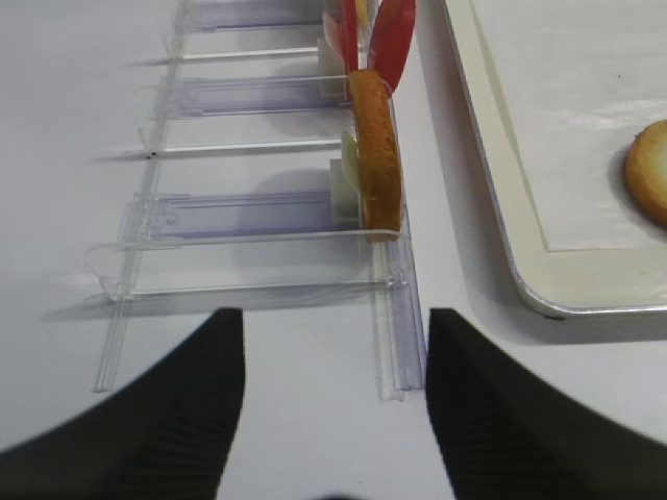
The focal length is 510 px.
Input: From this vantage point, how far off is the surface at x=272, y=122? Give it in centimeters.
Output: About 39.4 cm.
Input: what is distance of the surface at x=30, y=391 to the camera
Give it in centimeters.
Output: About 28.5 cm.
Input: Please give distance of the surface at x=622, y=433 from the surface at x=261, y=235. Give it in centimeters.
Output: About 27.9 cm.
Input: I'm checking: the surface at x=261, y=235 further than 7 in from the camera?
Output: Yes.
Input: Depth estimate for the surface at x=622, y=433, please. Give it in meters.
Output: About 0.068 m.
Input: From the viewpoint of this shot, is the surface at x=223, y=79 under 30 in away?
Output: Yes.
